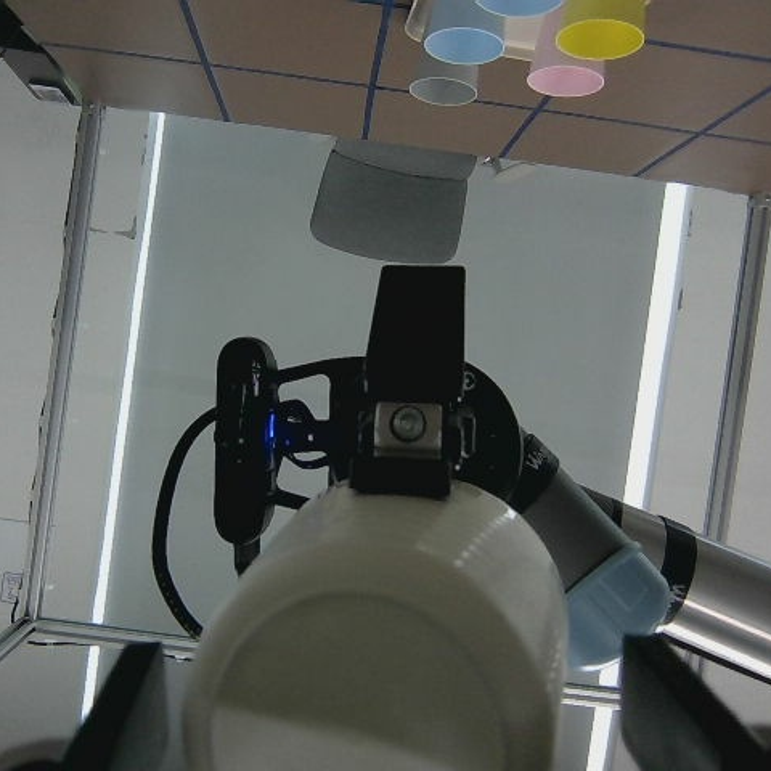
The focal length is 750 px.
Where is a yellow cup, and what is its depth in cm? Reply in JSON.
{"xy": [603, 31], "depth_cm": 66.4}
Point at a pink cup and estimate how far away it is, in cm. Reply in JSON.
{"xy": [556, 73], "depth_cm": 74.5}
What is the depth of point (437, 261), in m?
2.06
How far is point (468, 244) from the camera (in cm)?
241.2
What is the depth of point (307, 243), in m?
2.41
